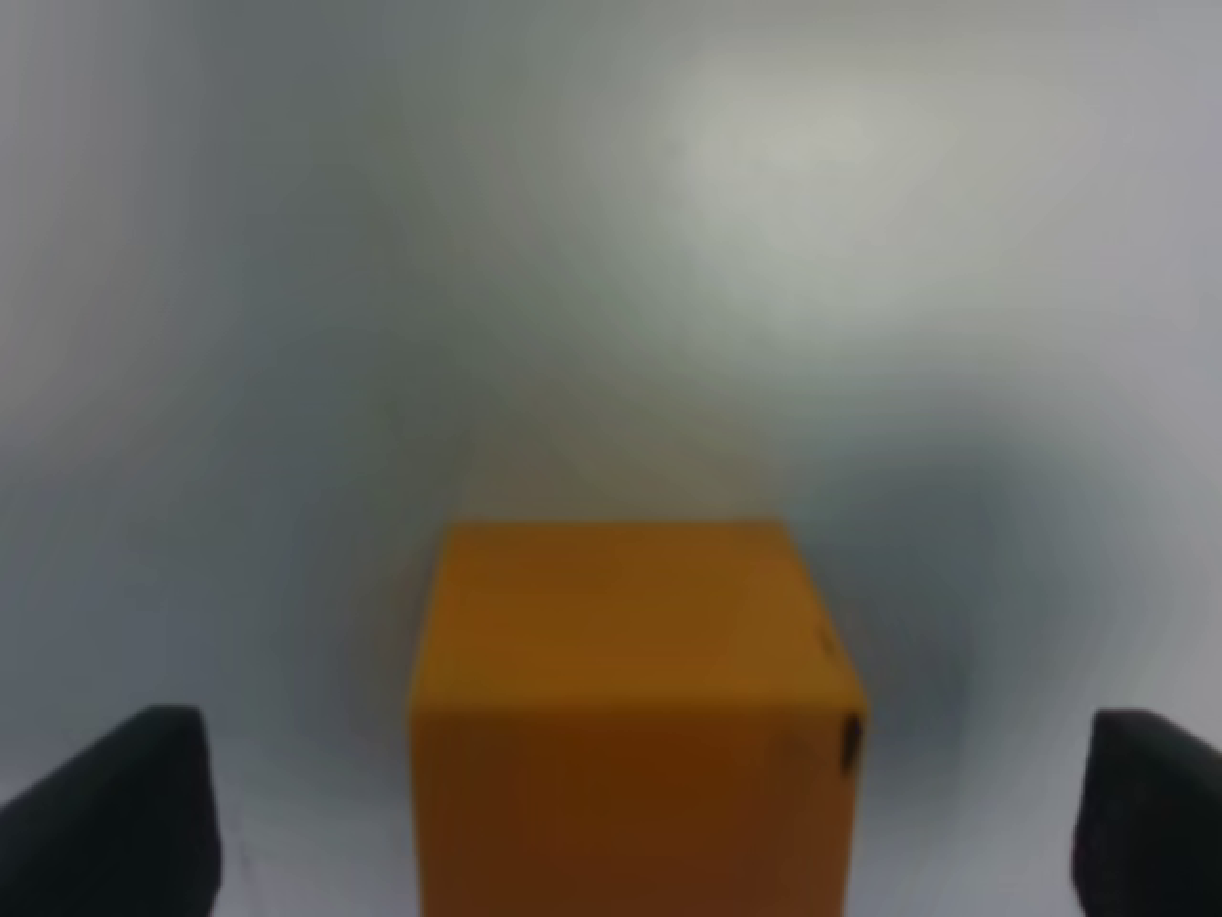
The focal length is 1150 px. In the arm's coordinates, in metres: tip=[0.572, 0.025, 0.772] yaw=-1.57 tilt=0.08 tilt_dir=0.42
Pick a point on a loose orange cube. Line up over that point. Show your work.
Loose orange cube: pixel (632, 705)
Where the gripper would land: (653, 748)
Gap right in the image ≈ -0.002 m
Gap up in the image ≈ 0.012 m
Image right, in the arm's axes = (cos(yaw), sin(yaw)) = (cos(-1.57), sin(-1.57)) = (0.001, -1.000)
Image up, in the arm's axes = (-sin(yaw), cos(yaw)) = (1.000, 0.001)
Move = gap right × image right + gap up × image up = -0.002 × (0.001, -1.000) + 0.012 × (1.000, 0.001) = (0.012, 0.002) m
New position = tip + move = (0.572, 0.025) + (0.012, 0.002) = (0.584, 0.027) m
Length of the move = √(0.012² + 0.002²) = 0.012 m
Lined up already (within 0.02 m)? 0.012 < 0.02, so yes
